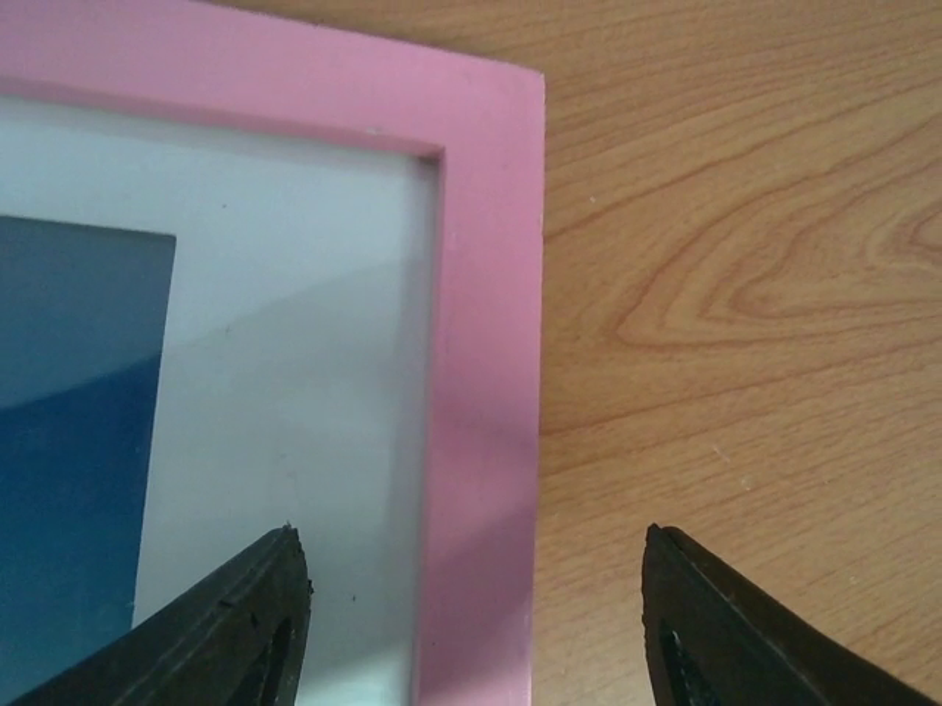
Prompt: Say whether I should move up or down, in my camera's view, to point at the pink rail located at (486,366).
Response: up

Prompt: Along the approach direction, how far must the gripper still advance to reach the pink rail located at (486,366), in cm? No need to be exact. Say it as you would aloud.
Response: three centimetres

